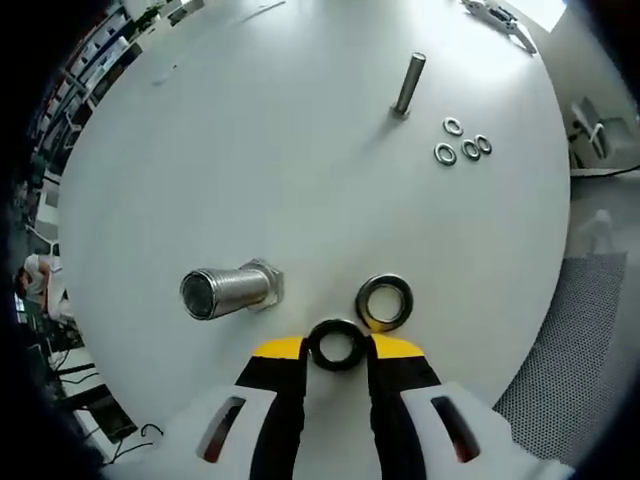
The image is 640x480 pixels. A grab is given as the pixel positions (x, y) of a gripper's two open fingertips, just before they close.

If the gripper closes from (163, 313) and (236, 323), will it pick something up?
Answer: No

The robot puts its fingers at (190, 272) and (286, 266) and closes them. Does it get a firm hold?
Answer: Yes

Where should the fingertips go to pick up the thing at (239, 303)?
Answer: [[239, 246], [241, 332]]

